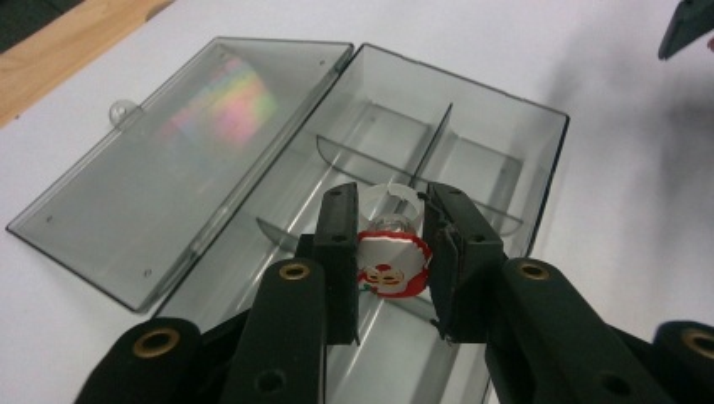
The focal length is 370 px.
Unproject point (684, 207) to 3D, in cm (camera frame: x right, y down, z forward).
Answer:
(19.7, 0.4, 21.7)

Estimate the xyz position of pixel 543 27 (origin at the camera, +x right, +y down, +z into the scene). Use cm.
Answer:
(15.4, -14.2, 29.6)

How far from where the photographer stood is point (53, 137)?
23.3cm

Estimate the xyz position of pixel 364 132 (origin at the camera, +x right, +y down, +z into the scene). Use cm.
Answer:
(0.6, -4.5, 23.7)

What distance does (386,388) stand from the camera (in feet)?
0.542

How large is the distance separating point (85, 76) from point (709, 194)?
0.422 meters

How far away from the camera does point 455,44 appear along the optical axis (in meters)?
0.282

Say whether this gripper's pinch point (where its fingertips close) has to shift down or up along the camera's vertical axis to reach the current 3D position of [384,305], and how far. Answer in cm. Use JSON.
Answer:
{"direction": "down", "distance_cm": 4.6}

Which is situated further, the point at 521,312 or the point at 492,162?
the point at 492,162

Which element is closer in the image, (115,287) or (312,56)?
(115,287)

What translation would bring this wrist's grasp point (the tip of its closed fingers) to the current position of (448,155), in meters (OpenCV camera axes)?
(0.048, -0.035, 0.116)

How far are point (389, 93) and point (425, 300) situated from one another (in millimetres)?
132

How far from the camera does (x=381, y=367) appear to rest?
16.9 centimetres

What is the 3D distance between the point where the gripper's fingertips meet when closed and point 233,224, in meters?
0.083

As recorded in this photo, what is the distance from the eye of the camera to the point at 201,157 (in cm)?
22.5

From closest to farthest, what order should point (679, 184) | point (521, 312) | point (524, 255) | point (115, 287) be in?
point (521, 312) < point (524, 255) < point (115, 287) < point (679, 184)

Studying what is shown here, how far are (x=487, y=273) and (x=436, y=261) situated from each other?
0.014 meters

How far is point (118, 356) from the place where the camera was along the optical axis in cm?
5.4

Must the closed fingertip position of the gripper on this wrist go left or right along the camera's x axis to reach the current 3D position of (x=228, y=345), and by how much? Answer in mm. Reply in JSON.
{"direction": "left", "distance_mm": 33}

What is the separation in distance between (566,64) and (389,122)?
0.496 feet

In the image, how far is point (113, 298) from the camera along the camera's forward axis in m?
0.183

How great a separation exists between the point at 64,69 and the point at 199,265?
0.227 m

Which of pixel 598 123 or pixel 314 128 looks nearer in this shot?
pixel 314 128

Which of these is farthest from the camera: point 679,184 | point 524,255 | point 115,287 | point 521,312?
point 679,184

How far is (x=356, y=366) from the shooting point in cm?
16.8

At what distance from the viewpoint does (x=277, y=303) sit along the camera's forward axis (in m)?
0.061

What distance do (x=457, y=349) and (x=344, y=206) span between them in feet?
0.390
